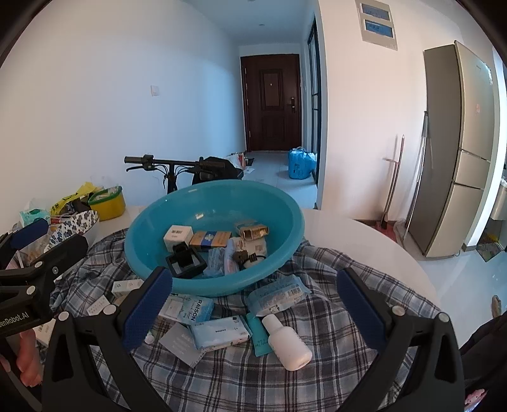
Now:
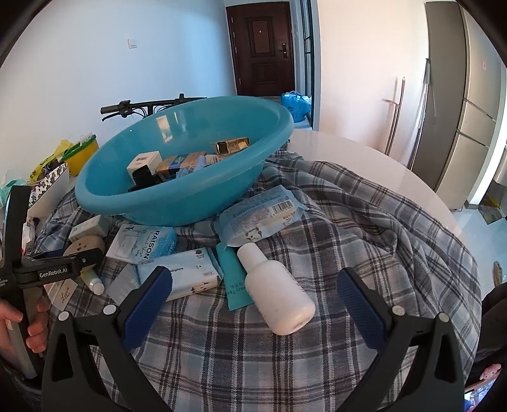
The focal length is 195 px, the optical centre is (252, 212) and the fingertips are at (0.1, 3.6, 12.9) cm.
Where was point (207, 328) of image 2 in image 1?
[240, 367]
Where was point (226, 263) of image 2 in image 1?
[254, 326]
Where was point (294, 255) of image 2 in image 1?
[299, 322]
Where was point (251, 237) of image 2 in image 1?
[272, 311]
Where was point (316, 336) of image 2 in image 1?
[312, 372]
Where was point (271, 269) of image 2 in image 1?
[285, 332]
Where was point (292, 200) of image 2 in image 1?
[300, 286]
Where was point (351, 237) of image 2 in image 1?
[339, 309]
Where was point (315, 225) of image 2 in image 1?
[314, 302]
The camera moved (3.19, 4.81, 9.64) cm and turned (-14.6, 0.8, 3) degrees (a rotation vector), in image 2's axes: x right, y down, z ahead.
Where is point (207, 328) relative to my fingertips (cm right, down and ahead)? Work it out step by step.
Same point in image 1: (240, 367)
Lens distortion: too large to triangulate
Depth by eye ≈ 15.4 cm
Right of the camera ≈ -4.2 cm
Down from the camera ≈ 10.8 cm
Offset = (right, down, depth) - fingertips = (-4.2, 10.8, 15.4) - (0.1, 3.6, 12.9) = (-4.3, 7.2, 2.5) cm
Would the fingertips close on that exact spot? no
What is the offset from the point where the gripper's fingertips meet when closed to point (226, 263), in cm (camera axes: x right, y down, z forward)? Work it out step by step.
Same point in image 1: (254, 326)
Lens distortion: too large to triangulate
Depth by eye ≈ 18.8 cm
Right of the camera ≈ -2.6 cm
Down from the camera ≈ 5.1 cm
Offset = (right, down, depth) - fingertips = (-2.6, 5.1, 18.8) - (0.1, 3.6, 12.9) = (-2.7, 1.5, 5.9) cm
Would the fingertips close on that exact spot? no
